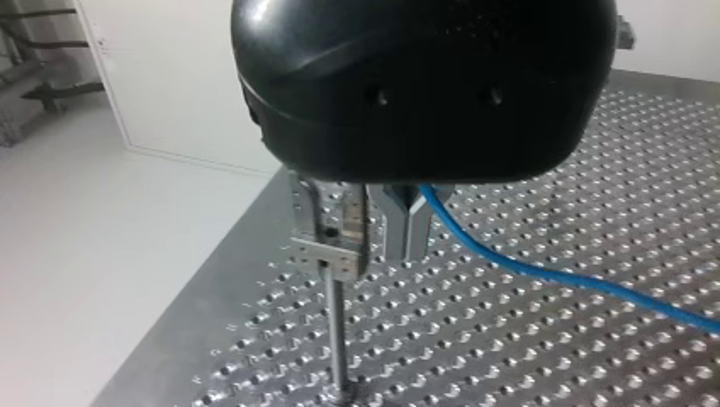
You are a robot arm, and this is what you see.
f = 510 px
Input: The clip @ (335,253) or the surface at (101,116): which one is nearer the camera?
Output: The clip @ (335,253) is in front.
